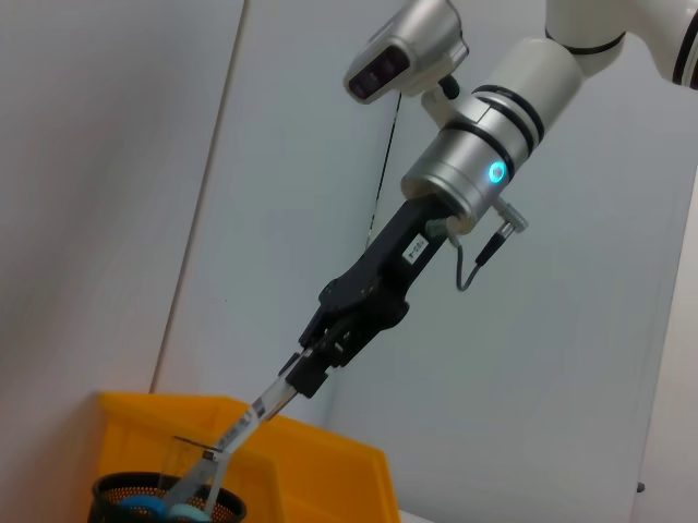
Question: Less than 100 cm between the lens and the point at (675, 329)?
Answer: no

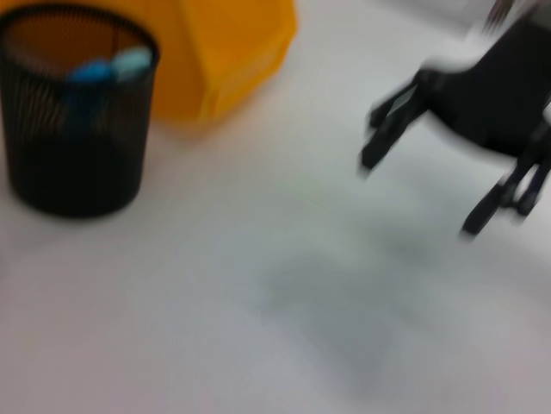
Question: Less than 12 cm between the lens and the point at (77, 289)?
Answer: no

